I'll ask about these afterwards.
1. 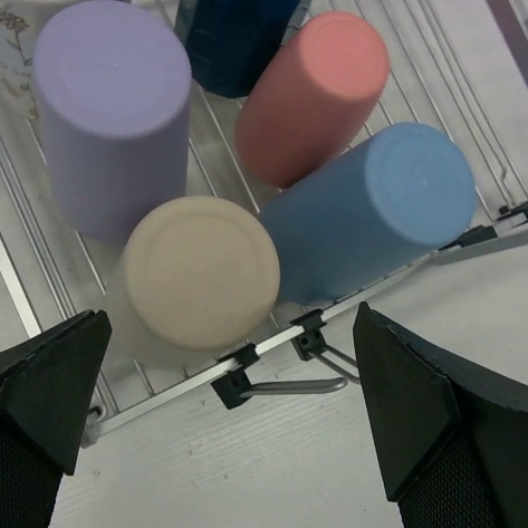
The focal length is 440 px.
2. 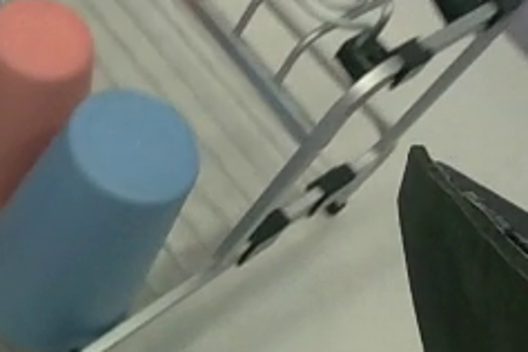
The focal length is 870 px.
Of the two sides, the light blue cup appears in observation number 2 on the left.
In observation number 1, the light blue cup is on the right.
